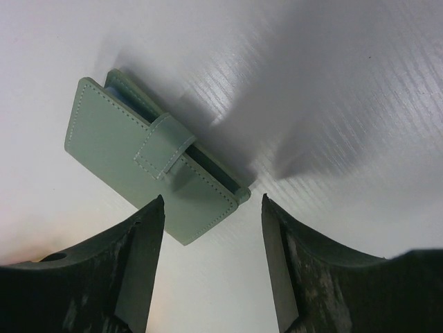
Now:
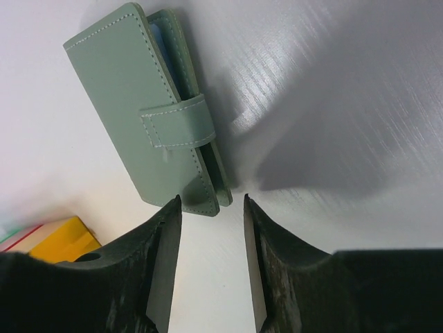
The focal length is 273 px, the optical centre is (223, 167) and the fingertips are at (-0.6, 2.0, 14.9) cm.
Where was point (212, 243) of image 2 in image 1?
[198, 262]
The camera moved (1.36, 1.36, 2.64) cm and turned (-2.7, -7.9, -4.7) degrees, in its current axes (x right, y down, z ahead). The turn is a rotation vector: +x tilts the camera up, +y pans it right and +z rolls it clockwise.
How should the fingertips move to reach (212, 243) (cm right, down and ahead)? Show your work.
Same point in image 1: (198, 262)
Lens distortion: small
Without the rotation = (198, 262) rotated by (2.7, 7.9, 4.7) degrees = (229, 247)
Disparity in x = 229 − 212 = 17 px
Pixels from centre = 229 − 223 = 6 px
Depth = (focal length × move right − pixels from centre × move ahead) / disparity = (273 × 1.36 − 6 × 2.64) / 17 = (371.28 − 15.84) / 17 = 355.44 / 17 = 20.9 cm
Right of the camera = (x − centre x) × depth / focal length = (212 − 223) × 20.9 / 273 = -0.8 cm
Down from the camera = (y − centre y) × depth / focal length = (243 − 167) × 20.9 / 273 = 5.8 cm
Offset = (right, down, depth) − fingertips = (-0.8, 5.8, 20.9) − (-0.6, 2.0, 14.9) = (-0.2, 3.8, 6.0) cm
Is that point where the fingertips would close? no
